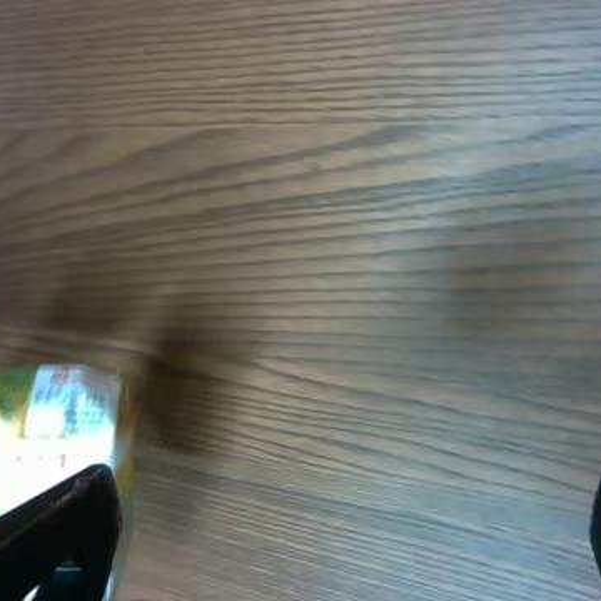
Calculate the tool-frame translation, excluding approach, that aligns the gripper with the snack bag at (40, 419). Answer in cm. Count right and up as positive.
(-12.3, -6.0)
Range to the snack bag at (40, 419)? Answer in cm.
21.2
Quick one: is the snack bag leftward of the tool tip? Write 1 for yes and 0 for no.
1
